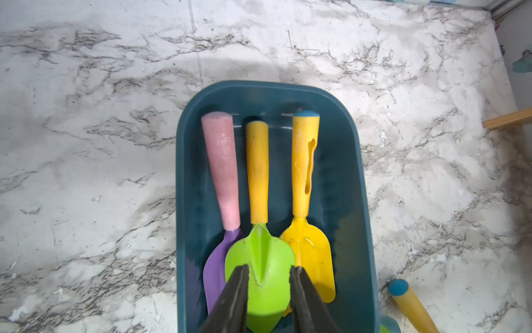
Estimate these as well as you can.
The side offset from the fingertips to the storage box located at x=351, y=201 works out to 0.083 m to the right.
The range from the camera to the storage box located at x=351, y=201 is 0.188 m.
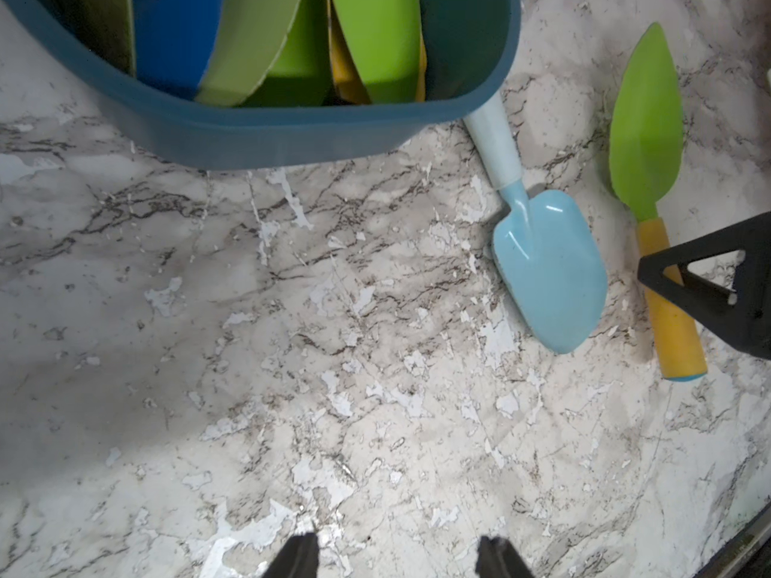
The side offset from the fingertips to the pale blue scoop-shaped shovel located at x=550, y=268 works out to 0.092 m to the right.
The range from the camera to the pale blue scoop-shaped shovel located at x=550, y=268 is 0.240 m.
